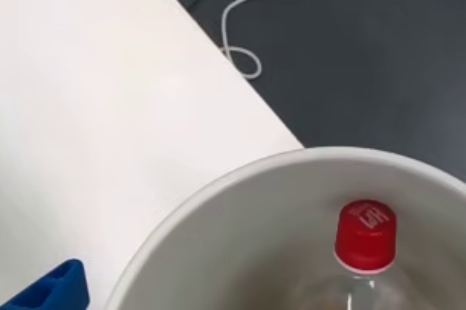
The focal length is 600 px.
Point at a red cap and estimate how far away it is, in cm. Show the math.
Location: (367, 237)
Edge pixels: (365, 200), (365, 271)
Apparent size = 271 - 200 = 71 px
Physical size ≈ 3.6 cm
Distance from the camera = focal length · physical size / apparent size = 600 · 3.6 / 71 = 30.4 cm
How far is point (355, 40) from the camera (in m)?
1.39
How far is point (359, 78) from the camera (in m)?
1.35
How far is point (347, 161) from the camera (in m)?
0.28
